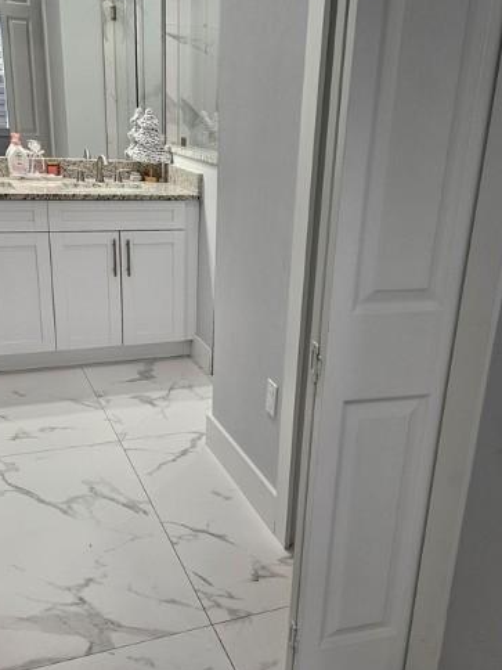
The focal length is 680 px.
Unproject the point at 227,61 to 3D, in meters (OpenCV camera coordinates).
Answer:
(-0.08, -0.94, 2.43)

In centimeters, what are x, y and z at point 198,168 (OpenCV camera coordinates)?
(-27, -86, 361)

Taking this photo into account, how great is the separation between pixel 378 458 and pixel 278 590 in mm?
796

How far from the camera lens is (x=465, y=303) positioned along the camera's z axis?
53.3 inches

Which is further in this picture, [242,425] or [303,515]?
[242,425]

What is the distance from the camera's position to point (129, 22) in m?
3.75

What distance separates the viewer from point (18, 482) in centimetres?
253

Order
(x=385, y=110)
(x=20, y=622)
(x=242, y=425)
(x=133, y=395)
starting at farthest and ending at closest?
(x=133, y=395) → (x=242, y=425) → (x=20, y=622) → (x=385, y=110)

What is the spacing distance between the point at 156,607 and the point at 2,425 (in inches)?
53.6

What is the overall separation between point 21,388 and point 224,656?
6.56 feet

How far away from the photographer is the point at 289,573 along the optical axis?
2.09m

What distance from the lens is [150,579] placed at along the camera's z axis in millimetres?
2042

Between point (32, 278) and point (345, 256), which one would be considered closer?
point (345, 256)

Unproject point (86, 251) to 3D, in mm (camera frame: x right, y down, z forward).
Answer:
(-814, -410, 3448)

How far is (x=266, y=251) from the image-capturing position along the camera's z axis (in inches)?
87.1

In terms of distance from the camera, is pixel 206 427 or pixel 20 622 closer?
pixel 20 622

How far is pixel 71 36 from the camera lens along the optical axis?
3.67 m

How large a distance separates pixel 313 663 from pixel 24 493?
1344mm

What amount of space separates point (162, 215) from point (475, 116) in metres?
2.44

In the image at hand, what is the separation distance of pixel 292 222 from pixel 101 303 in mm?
1765

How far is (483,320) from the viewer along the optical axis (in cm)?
130

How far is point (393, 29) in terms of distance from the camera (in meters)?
1.21

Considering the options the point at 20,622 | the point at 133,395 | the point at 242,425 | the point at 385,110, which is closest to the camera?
the point at 385,110
